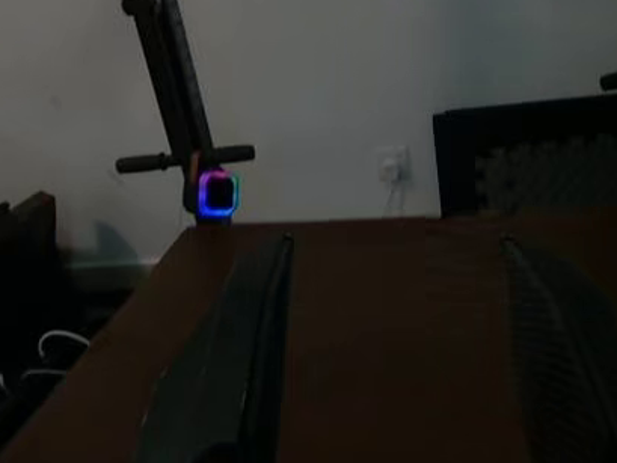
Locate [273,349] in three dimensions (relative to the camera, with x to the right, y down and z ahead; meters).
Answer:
(-0.004, 0.015, 0.083)

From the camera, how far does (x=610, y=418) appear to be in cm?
7.0

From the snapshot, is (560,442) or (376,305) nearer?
(560,442)

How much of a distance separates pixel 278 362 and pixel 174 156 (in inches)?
38.74

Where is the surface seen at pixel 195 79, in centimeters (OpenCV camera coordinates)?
(-19.2, -26.0, 103.2)

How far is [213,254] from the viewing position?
1.618ft

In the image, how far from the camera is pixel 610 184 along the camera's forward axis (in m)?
1.067

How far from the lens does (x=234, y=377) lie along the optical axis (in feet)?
0.244

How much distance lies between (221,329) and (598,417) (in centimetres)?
4.7

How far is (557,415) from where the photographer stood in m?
0.083

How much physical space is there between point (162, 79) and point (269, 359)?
94.9cm

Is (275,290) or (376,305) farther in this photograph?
(376,305)

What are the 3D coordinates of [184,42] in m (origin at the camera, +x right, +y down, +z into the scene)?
(-0.203, -0.312, 0.995)

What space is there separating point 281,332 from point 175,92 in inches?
37.35

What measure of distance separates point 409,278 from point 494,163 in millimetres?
793

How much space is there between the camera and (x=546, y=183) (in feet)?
3.610

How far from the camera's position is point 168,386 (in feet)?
0.249

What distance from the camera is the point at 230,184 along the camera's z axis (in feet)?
3.401

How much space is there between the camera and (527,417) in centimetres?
9.5
